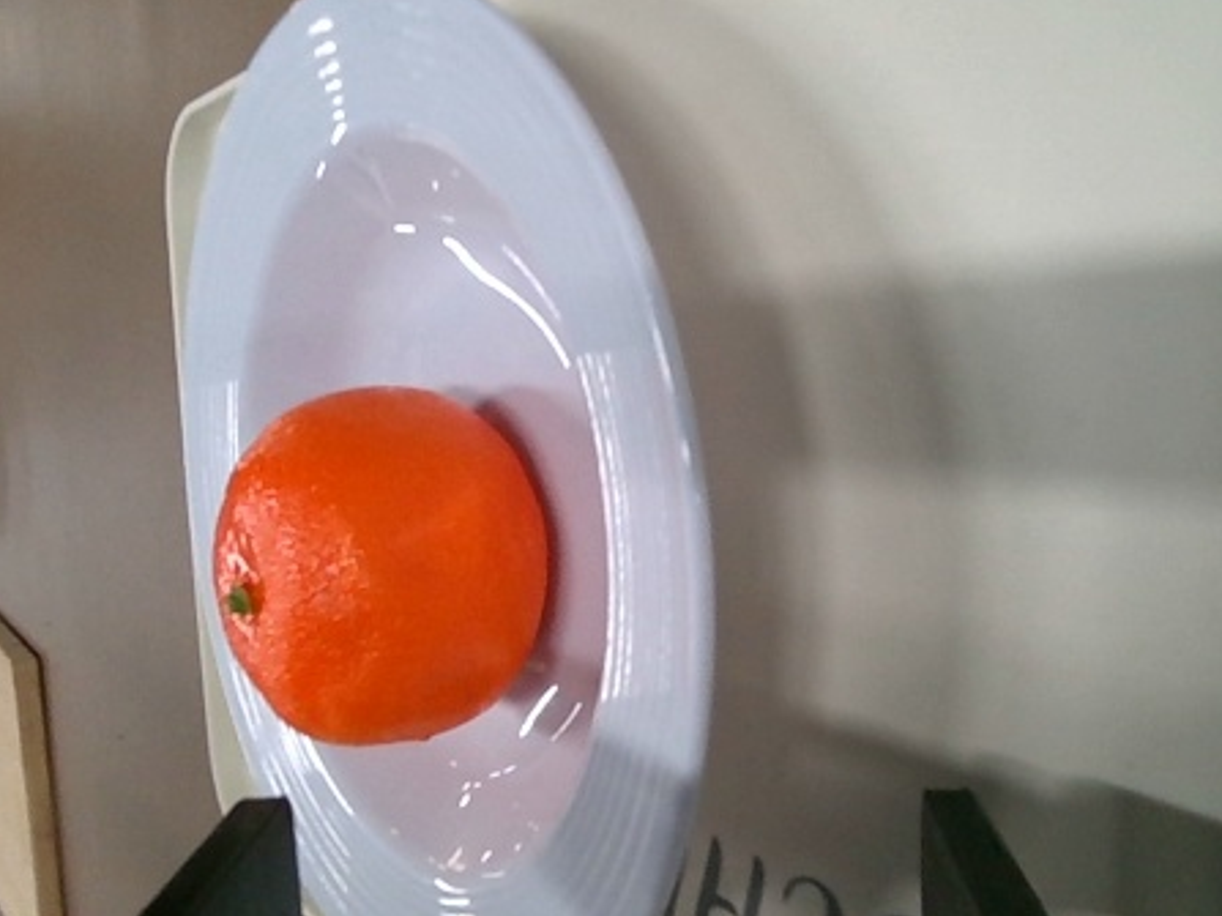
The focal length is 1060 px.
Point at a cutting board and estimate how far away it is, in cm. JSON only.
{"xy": [9, 829], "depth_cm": 77.2}
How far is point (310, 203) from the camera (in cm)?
26.1
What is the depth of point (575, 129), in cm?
17.0
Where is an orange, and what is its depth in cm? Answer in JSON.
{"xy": [381, 534], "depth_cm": 19.9}
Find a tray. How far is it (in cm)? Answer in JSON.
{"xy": [993, 77], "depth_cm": 14.7}
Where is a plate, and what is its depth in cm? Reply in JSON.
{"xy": [416, 225], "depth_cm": 25.2}
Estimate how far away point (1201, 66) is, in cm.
12.6
